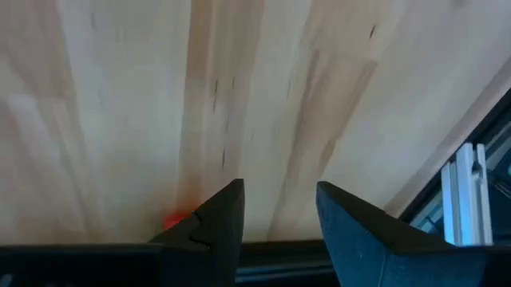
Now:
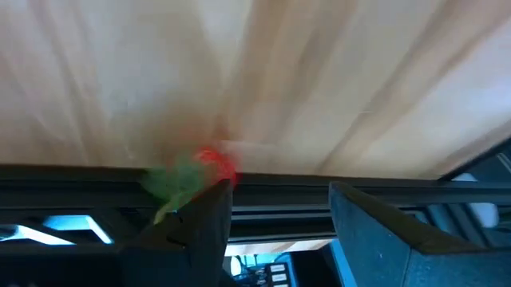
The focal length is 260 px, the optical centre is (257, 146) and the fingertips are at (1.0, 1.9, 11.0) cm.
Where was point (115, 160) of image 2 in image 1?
[108, 239]
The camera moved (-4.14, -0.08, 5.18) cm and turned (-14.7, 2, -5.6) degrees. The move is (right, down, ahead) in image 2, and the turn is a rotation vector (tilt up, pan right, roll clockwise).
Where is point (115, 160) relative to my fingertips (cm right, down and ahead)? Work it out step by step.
Same point in image 1: (108, 239)
Lens distortion: small, but there's too little parallax to triangulate reliably
Depth by eye ≈ 11.6 cm
Right of the camera = (x − centre x) × depth / focal length = (115 − 257) × 11.6 / 260 = -6.3 cm
Down from the camera = (y − centre y) × depth / focal length = (160 − 146) × 11.6 / 260 = 0.6 cm
From the fingertips = (right, down, depth) − fingertips = (-6.3, 0.6, 11.6) − (1.0, 1.9, 11.0) = (-7.3, -1.3, 0.6) cm
Between the fingers? no
